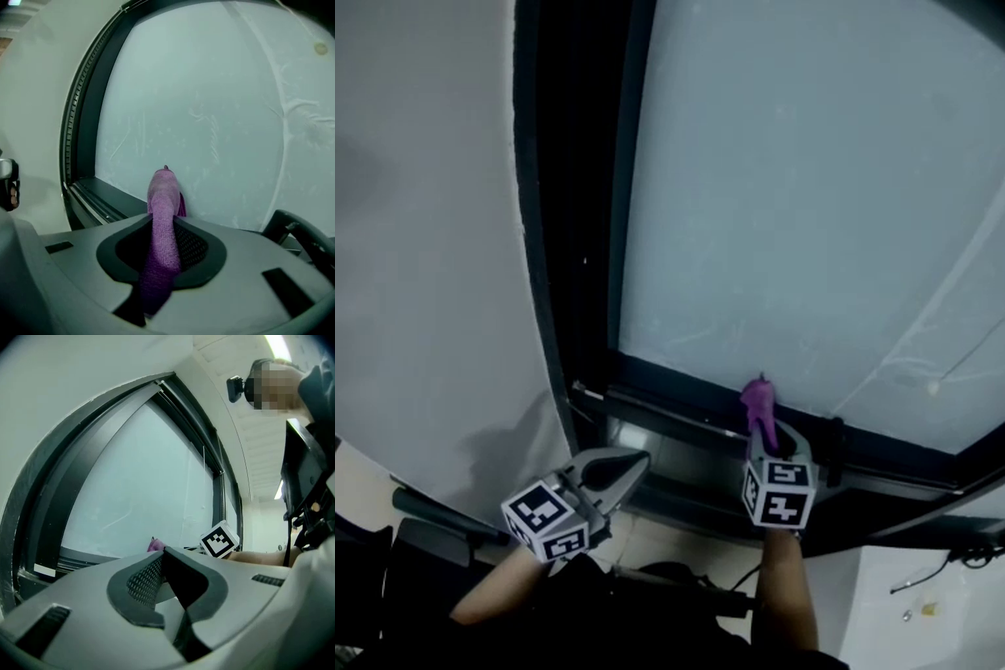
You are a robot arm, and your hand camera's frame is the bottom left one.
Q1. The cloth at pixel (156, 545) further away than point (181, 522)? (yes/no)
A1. no

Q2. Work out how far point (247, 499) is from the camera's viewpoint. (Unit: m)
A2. 2.679 m

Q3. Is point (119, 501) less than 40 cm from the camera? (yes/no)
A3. yes

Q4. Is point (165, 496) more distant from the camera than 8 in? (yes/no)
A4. yes

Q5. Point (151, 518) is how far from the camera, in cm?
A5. 31.9 cm

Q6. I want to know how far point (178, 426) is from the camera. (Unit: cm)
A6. 53.8 cm

